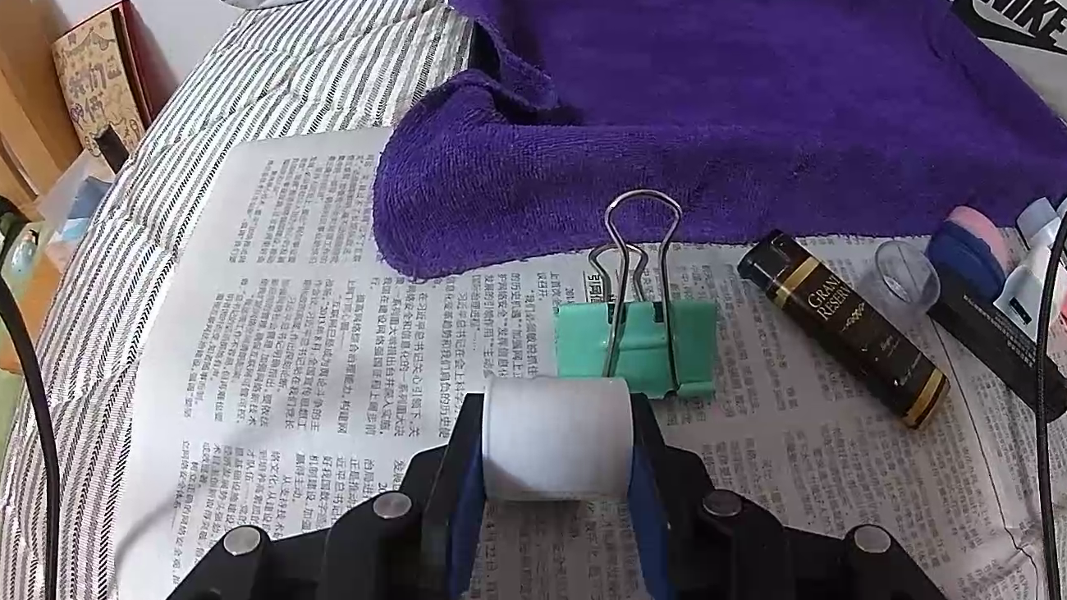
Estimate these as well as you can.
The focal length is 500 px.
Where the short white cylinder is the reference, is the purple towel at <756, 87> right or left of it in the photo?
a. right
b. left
a. right
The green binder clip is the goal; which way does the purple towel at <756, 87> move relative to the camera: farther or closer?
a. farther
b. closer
b. closer
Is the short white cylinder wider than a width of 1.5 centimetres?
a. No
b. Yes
b. Yes
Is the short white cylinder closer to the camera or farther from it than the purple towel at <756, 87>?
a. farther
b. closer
b. closer
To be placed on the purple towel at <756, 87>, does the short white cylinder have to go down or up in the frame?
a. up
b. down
a. up
